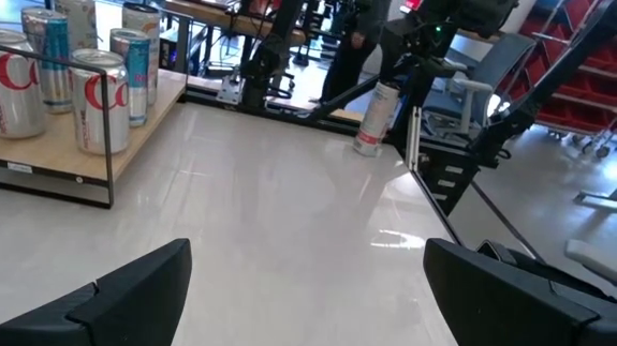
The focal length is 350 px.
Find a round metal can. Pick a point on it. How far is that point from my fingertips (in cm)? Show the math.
Where the fingertips would meet: at (309, 254), depth ~ 11.0 cm
Round metal can: at (129, 44), depth ~ 47.3 cm
Forward = object depth - fingertip depth = 47.3 - 11.0 = 36.3 cm
Right of the fingertips ~ -21.3 cm
Down from the fingertips ~ -22.5 cm
Distance = sqrt(forward**2 + right**2 + down**2) = sqrt(36.3**2 + (-21.3)**2 + (-22.5)**2) = 47.7 cm
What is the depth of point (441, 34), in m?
0.621
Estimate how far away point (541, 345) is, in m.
0.066
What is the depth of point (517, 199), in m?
2.772
